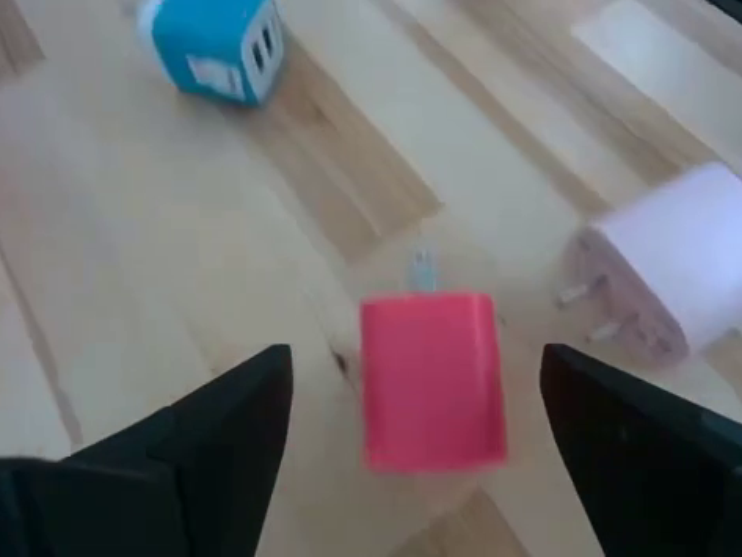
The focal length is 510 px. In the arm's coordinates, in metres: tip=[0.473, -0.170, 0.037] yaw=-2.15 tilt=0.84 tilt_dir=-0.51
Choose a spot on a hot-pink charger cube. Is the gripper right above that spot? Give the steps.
Hot-pink charger cube: at (436, 382)
Going straight down, the gripper lands at: (422, 371)
Gap right in the image ~ 0.002 m
Gap up in the image ~ -0.002 m
Image right, in the arm's axes = (cos(yaw), sin(yaw)) = (cos(-2.15), sin(-2.15)) = (-0.547, -0.837)
Image up, in the arm's axes = (-sin(yaw), cos(yaw)) = (0.837, -0.547)
Move = gap right * image right + gap up * image up = 0.002 * (-0.547, -0.837) + (-0.002) * (0.837, -0.547) = (-0.003, -0.001) m
Goal = tip + move = (0.473, -0.170) + (-0.003, -0.001) = (0.470, -0.171) m
Length of the move = sqrt((-0.003)**2 + (-0.001)**2) = 0.003 m
Lined up (within 0.02 m)? 0.003 < 0.02, so yes
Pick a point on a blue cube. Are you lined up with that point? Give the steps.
Blue cube: at (210, 49)
Going straight down, the gripper lands at: (422, 371)
Gap right in the image ~ -0.065 m
Gap up in the image ~ 0.113 m
Image right, in the arm's axes = (cos(yaw), sin(yaw)) = (cos(-2.15), sin(-2.15)) = (-0.547, -0.837)
Image up, in the arm's axes = (-sin(yaw), cos(yaw)) = (0.837, -0.547)
Move = gap right * image right + gap up * image up = -0.065 * (-0.547, -0.837) + 0.113 * (0.837, -0.547) = (0.130, -0.007) m
Goal = tip + move = (0.473, -0.170) + (0.130, -0.007) = (0.603, -0.177) m
Length of the move = sqrt(0.130**2 + (-0.007)**2) = 0.130 m
Lined up (within 0.02 m)? 0.130 >= 0.02, so no
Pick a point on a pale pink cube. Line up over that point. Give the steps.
Pale pink cube: at (694, 275)
Going straight down, the gripper lands at: (422, 371)
Gap right in the image ~ 0.068 m
Gap up in the image ~ 0.025 m
Image right, in the arm's axes = (cos(yaw), sin(yaw)) = (cos(-2.15), sin(-2.15)) = (-0.547, -0.837)
Image up, in the arm's axes = (-sin(yaw), cos(yaw)) = (0.837, -0.547)
Move = gap right * image right + gap up * image up = 0.068 * (-0.547, -0.837) + 0.025 * (0.837, -0.547) = (-0.016, -0.071) m
Goal = tip + move = (0.473, -0.170) + (-0.016, -0.071) = (0.457, -0.241) m
Length of the move = sqrt((-0.016)**2 + (-0.071)**2) = 0.073 m
Already lined up (within 0.02 m)? 0.073 >= 0.02, so no
